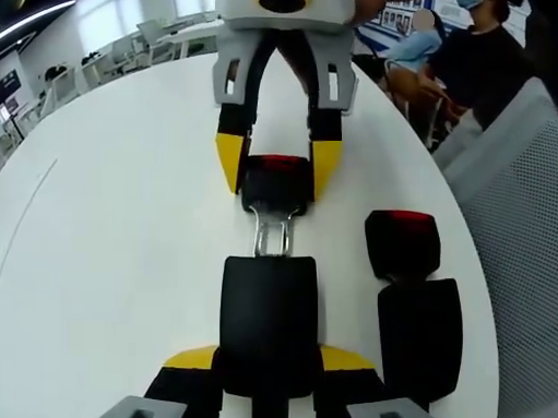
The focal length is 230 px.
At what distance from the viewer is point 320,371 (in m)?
0.073

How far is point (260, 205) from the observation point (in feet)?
0.551

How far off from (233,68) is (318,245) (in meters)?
0.148

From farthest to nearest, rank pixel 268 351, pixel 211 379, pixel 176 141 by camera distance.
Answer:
pixel 176 141
pixel 268 351
pixel 211 379

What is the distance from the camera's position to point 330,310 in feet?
0.447

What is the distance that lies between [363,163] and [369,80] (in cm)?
28.1

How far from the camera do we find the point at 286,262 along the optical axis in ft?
0.388

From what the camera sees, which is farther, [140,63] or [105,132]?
[140,63]

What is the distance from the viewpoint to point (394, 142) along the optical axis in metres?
0.249

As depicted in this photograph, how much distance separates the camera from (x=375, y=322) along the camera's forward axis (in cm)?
13.0

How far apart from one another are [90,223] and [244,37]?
0.709ft

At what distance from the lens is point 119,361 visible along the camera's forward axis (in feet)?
0.344

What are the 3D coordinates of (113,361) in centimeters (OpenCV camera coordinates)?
(-11.6, 10.3, 10.4)

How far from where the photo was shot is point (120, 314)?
0.126 metres

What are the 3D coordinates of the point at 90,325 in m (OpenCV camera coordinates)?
(-0.145, 0.085, 0.117)

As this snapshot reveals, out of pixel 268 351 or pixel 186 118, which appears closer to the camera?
pixel 268 351

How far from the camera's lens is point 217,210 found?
0.183 meters

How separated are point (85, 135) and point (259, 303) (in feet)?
1.348

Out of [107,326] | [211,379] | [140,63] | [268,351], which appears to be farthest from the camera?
[140,63]

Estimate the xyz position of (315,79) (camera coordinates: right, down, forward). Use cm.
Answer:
(2.7, -9.5, 15.0)

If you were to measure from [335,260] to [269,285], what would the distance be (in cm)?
6.5

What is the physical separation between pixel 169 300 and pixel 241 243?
0.066 metres

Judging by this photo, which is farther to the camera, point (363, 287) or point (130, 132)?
point (130, 132)
